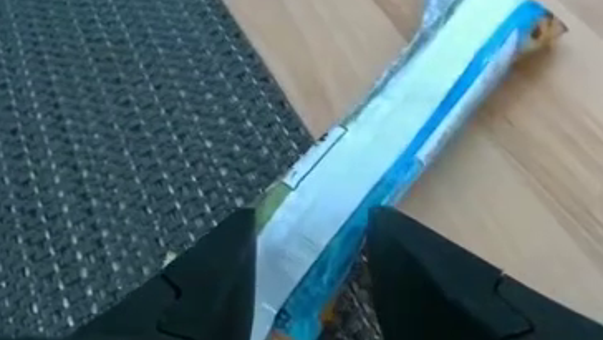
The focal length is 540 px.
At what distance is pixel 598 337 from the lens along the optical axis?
6.1 centimetres

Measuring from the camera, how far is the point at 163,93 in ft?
0.536

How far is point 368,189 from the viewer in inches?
4.57

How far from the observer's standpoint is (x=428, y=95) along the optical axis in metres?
0.125

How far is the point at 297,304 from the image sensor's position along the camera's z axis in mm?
108

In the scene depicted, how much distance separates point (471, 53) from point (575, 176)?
0.039m

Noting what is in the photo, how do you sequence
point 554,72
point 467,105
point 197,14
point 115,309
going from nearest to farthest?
1. point 115,309
2. point 467,105
3. point 554,72
4. point 197,14

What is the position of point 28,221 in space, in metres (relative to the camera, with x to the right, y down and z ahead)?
(-0.077, 0.015, 0.148)

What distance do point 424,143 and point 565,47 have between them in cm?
6.3

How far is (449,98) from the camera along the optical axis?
12.5 cm

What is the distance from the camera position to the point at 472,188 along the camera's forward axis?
136 millimetres

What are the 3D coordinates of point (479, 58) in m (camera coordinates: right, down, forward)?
(0.042, -0.026, 0.129)

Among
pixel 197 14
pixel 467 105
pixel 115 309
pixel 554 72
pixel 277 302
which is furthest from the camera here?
pixel 197 14

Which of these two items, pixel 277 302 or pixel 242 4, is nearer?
pixel 277 302

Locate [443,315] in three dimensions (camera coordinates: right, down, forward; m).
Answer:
(0.019, 0.020, 0.077)

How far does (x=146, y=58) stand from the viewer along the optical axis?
0.565 feet

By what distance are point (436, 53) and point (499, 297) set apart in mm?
76

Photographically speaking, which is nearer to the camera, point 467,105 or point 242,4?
point 467,105

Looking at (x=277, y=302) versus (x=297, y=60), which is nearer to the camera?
(x=277, y=302)

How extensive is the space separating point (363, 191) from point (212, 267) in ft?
0.154

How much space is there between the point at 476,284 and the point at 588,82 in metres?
0.098

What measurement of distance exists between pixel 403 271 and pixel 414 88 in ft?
0.168

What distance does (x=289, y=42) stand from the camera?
168 millimetres
